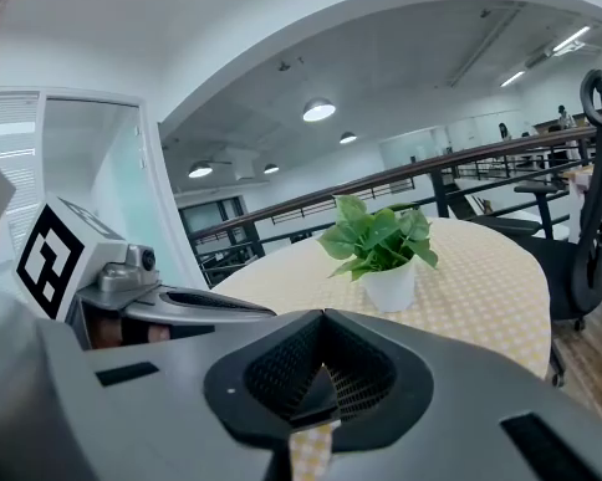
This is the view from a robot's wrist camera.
Which has the lower depth value, pixel (467, 284) or pixel (173, 124)? Reply in plain English.
Comparing pixel (467, 284) and pixel (173, 124), the smaller distance from the camera belongs to pixel (467, 284).

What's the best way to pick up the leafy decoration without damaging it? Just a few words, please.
Grip the pot, not the leaves.

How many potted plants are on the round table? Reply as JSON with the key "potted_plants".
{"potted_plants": 1}

How much distance separates the camera from the white pot @ (391, 288)? I need it in centimetres. A rough figure will do. Reply in plain English.
By my estimate, the white pot @ (391, 288) is 28 cm from the camera.

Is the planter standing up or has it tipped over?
The planter is standing upright.

Let me know the depth of pixel (427, 244). I need it in centimetres. A rough figure will do. Reply in plain English.
Measured from the camera, pixel (427, 244) is 27 cm away.

Determine whether pixel (465, 265) is positioned farther from the camera than pixel (158, 182). Answer yes or no.
No.

